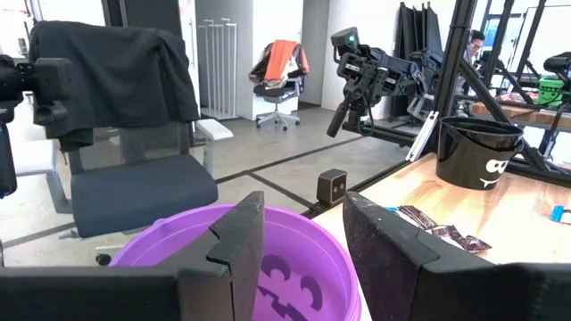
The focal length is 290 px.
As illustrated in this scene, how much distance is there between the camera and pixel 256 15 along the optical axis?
12.397 feet

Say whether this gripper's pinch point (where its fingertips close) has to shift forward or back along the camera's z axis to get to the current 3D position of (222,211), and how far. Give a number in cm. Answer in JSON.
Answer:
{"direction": "forward", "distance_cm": 12.3}

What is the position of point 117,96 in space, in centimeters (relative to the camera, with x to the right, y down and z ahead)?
(-55.3, -20.8, 95.8)

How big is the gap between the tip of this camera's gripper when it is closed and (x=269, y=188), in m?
2.06

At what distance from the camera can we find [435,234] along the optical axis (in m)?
0.37

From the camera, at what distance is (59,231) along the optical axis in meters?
1.60

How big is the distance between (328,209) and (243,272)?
1.265 feet

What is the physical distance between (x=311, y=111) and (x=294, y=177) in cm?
245.2

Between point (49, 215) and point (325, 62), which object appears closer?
point (49, 215)

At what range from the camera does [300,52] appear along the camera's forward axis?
13.145ft

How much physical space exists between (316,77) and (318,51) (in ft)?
1.32

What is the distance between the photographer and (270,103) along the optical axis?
14.121 ft

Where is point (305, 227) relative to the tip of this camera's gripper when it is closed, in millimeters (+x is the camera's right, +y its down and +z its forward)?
(6, 34, 115)

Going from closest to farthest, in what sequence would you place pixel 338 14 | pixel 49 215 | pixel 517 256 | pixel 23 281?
1. pixel 23 281
2. pixel 517 256
3. pixel 49 215
4. pixel 338 14

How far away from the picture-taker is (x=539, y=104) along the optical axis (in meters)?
1.51

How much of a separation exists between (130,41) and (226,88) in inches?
137.63

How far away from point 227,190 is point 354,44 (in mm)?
1456

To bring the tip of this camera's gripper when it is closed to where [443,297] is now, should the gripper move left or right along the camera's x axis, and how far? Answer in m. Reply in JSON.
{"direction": "right", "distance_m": 0.018}

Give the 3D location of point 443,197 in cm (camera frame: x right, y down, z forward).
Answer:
(26.1, 6.2, 47.0)

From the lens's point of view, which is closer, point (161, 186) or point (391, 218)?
point (391, 218)

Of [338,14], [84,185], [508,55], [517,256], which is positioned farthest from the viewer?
[338,14]

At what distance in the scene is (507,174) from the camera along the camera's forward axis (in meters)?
0.58

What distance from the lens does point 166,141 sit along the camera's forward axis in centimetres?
114.2

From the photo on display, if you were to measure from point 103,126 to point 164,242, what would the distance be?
0.95m

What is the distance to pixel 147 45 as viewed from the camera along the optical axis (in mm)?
973

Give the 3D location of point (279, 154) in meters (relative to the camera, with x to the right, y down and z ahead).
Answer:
(-0.040, -0.045, 2.814)

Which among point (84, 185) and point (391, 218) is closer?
point (391, 218)
